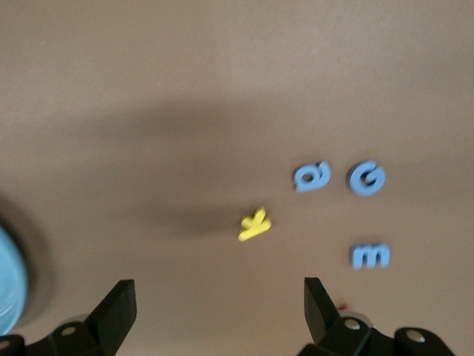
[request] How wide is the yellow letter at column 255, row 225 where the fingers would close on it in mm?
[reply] 22 mm.
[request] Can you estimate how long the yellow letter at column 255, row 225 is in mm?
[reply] 32 mm.
